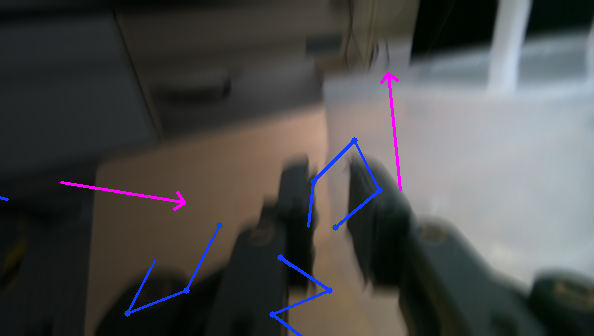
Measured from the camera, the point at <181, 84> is 1.80 m away.
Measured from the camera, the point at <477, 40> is 1.23 m away.
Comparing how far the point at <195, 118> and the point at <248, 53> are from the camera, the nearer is the point at <248, 53>.
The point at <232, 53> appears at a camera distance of 1.38 m.
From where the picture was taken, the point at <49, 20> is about 0.78 m away.
